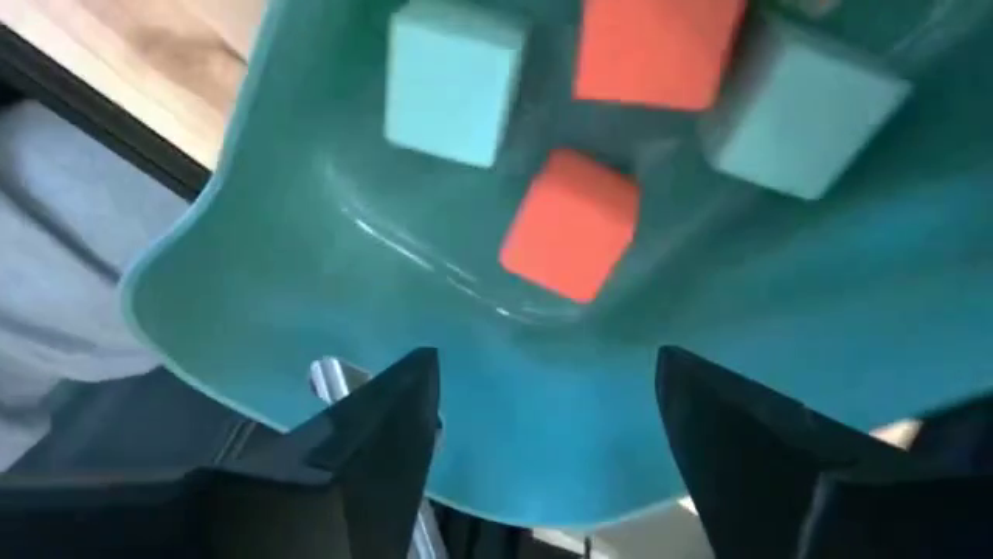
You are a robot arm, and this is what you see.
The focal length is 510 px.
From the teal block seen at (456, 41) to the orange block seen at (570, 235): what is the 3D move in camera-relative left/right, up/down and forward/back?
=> Right by 2.9 cm / down by 3.9 cm / forward by 3.4 cm.
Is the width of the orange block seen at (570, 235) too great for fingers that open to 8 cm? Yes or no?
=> No.
